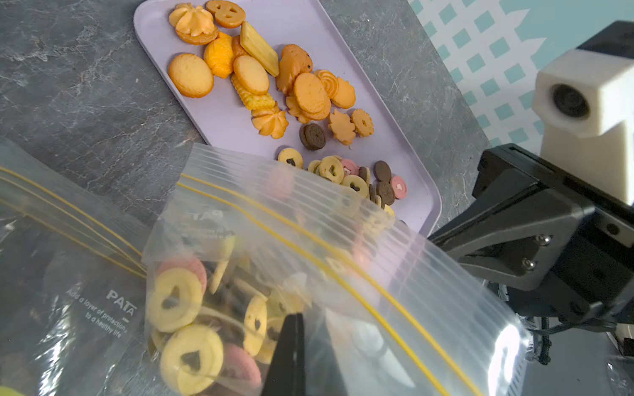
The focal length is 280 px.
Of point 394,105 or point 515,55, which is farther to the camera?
point 515,55

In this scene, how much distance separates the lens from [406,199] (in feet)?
1.352

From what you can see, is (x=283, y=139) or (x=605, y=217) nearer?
(x=605, y=217)

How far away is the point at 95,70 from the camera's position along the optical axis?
218mm

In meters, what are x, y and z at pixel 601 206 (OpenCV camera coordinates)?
(0.169, 0.004, 0.181)

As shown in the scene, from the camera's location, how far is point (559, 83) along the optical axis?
0.153m

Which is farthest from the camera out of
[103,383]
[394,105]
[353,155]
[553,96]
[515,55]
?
[515,55]

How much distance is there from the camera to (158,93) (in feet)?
0.801

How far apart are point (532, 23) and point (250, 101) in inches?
23.31

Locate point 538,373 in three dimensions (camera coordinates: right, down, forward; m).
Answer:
(0.345, 0.255, 0.492)

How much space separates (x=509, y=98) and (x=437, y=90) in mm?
178

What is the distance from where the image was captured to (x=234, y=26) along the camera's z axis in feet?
0.931

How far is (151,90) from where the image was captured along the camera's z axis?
9.49 inches

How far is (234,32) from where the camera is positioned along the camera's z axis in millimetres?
302

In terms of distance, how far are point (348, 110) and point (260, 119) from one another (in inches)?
5.79

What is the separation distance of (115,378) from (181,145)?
0.165m

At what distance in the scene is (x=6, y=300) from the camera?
0.541 ft
